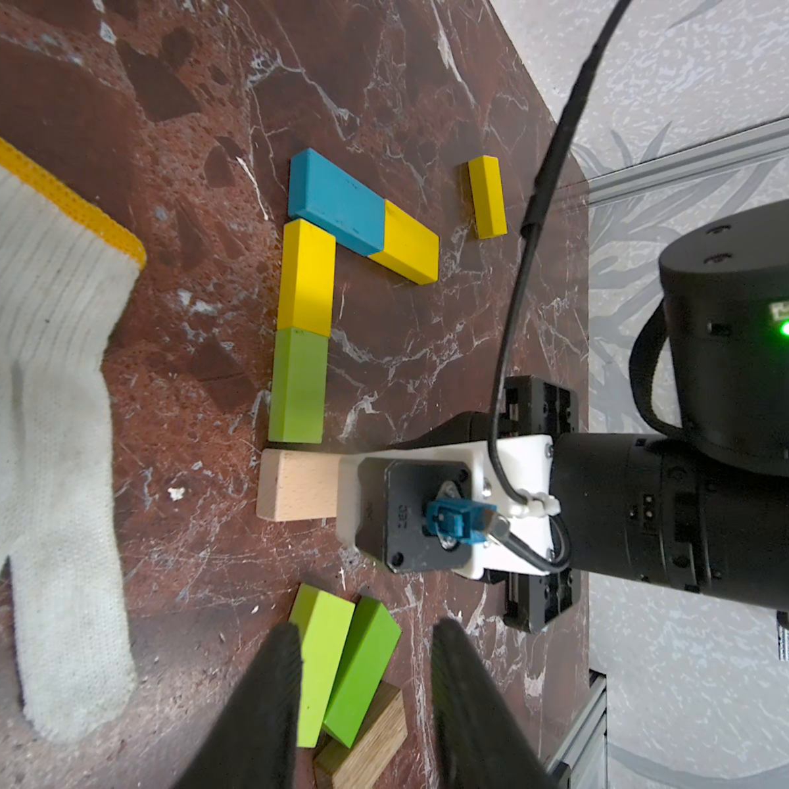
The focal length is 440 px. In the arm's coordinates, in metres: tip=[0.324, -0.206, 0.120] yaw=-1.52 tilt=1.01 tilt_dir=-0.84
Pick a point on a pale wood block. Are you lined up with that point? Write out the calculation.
Pale wood block: at (297, 475)
Where the gripper would land if lowered vertically: (140, 559)
Error right in the image ≈ 0.061 m
Error up in the image ≈ 0.025 m
Image right, in the arm's axes = (cos(yaw), sin(yaw)) = (cos(-1.52), sin(-1.52)) = (0.051, -0.999)
Image up, in the arm's axes = (-sin(yaw), cos(yaw)) = (0.999, 0.051)
Move = error right × image right + error up × image up = 0.061 × (0.051, -0.999) + 0.025 × (0.999, 0.051) = (0.028, -0.060) m
Goal = tip + move = (0.324, -0.206) + (0.028, -0.060) = (0.352, -0.266) m
Length of the move = √(0.028² + (-0.060)²) = 0.066 m
Lined up (within 0.02 m)? 0.066 ≥ 0.02, so no
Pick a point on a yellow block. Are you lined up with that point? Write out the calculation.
Yellow block: at (411, 244)
Where the gripper would land if lowered vertically: (140, 559)
Error right in the image ≈ 0.150 m
Error up in the image ≈ 0.154 m
Image right, in the arm's axes = (cos(yaw), sin(yaw)) = (cos(-1.52), sin(-1.52)) = (0.051, -0.999)
Image up, in the arm's axes = (-sin(yaw), cos(yaw)) = (0.999, 0.051)
Move = error right × image right + error up × image up = 0.150 × (0.051, -0.999) + 0.154 × (0.999, 0.051) = (0.161, -0.142) m
Goal = tip + move = (0.324, -0.206) + (0.161, -0.142) = (0.485, -0.348) m
Length of the move = √(0.161² + (-0.142)²) = 0.215 m
Lined up (within 0.02 m)? 0.215 ≥ 0.02, so no
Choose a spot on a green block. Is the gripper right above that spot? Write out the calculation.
Green block: at (376, 631)
Where the gripper would land if lowered vertically: (140, 559)
Error right in the image ≈ 0.121 m
Error up in the image ≈ -0.058 m
Image right, in the arm's axes = (cos(yaw), sin(yaw)) = (cos(-1.52), sin(-1.52)) = (0.051, -0.999)
Image up, in the arm's axes = (-sin(yaw), cos(yaw)) = (0.999, 0.051)
Move = error right × image right + error up × image up = 0.121 × (0.051, -0.999) + (-0.058) × (0.999, 0.051) = (-0.052, -0.124) m
Goal = tip + move = (0.324, -0.206) + (-0.052, -0.124) = (0.272, -0.330) m
Length of the move = √((-0.052)² + (-0.124)²) = 0.134 m
Lined up (within 0.02 m)? 0.134 ≥ 0.02, so no
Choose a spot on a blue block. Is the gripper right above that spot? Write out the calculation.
Blue block: at (332, 198)
Where the gripper would land if lowered vertically: (140, 559)
Error right in the image ≈ 0.079 m
Error up in the image ≈ 0.154 m
Image right, in the arm's axes = (cos(yaw), sin(yaw)) = (cos(-1.52), sin(-1.52)) = (0.051, -0.999)
Image up, in the arm's axes = (-sin(yaw), cos(yaw)) = (0.999, 0.051)
Move = error right × image right + error up × image up = 0.079 × (0.051, -0.999) + 0.154 × (0.999, 0.051) = (0.158, -0.071) m
Goal = tip + move = (0.324, -0.206) + (0.158, -0.071) = (0.482, -0.277) m
Length of the move = √(0.158² + (-0.071)²) = 0.173 m
Lined up (within 0.02 m)? 0.173 ≥ 0.02, so no
